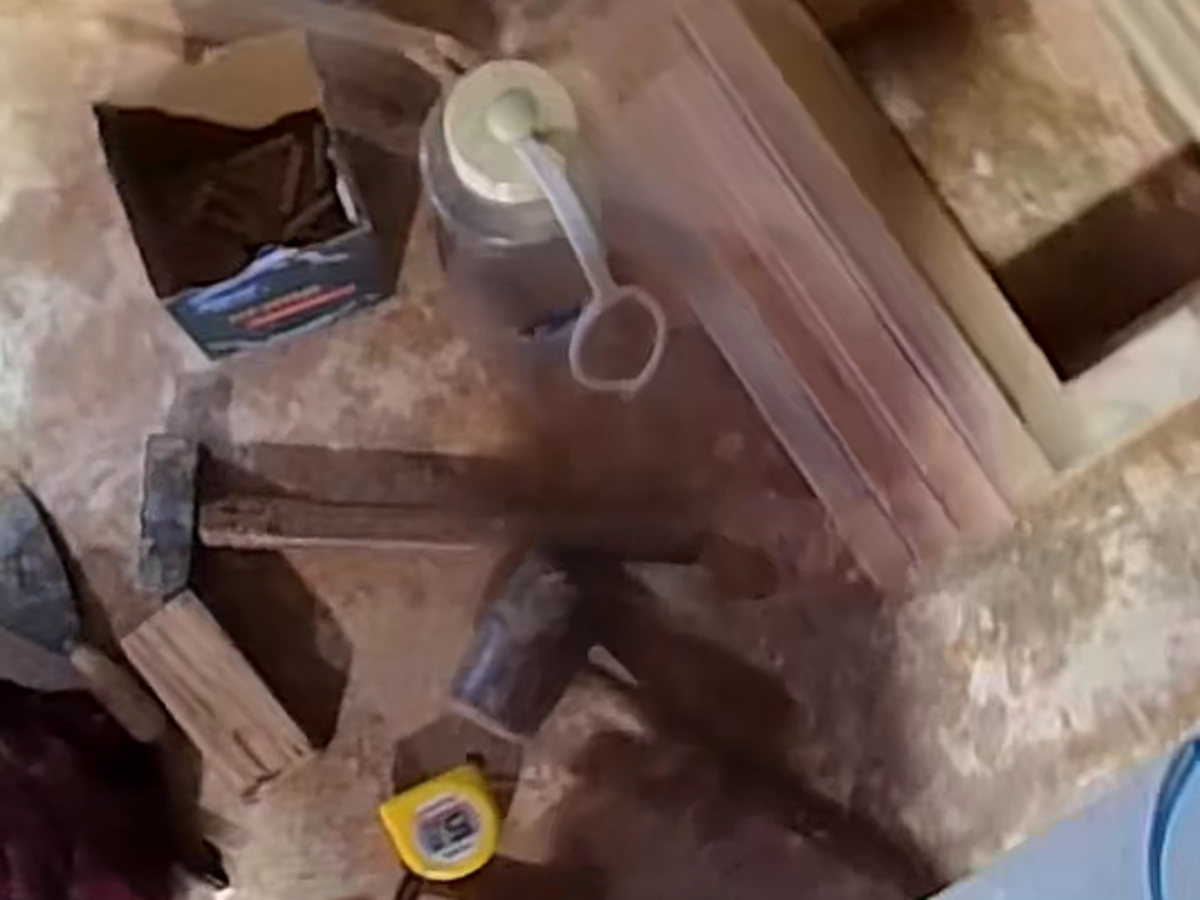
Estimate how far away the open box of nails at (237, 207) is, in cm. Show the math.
Endpoints: (218, 55), (315, 327)
True size ≈ 18.1 cm
Size in the image = √((315 - 218)² + (327 - 55)²) = 289 px
Focal length ≈ 1270 px
Distance from the camera = focal length · true size / size in the image = 1270 · 18.1 / 289 = 79.5 cm
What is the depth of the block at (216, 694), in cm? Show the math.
Endpoints: (151, 614), (277, 778)
True size ≈ 13.0 cm
Size in the image = √((277 - 151)² + (778 - 614)²) = 207 px
Distance from the camera = focal length · true size / size in the image = 1270 · 13.0 / 207 = 79.8 cm
